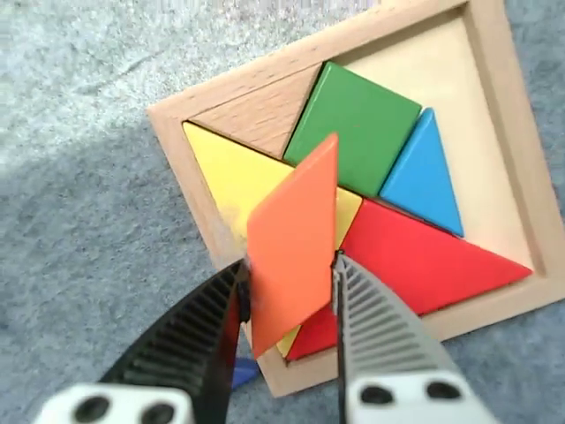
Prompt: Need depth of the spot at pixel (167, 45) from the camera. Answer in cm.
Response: Around 14 cm.

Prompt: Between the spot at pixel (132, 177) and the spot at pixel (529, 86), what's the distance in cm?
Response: Straight line: 15 cm.

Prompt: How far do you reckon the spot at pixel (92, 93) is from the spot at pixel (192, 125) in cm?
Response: I'd say 4 cm.

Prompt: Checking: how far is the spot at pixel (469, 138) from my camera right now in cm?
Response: It's 14 cm away.

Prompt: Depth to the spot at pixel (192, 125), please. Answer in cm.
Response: The camera is 14 cm from the spot at pixel (192, 125).

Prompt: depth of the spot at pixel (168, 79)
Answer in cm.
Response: Approximately 14 cm.

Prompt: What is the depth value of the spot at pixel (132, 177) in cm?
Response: Around 15 cm.

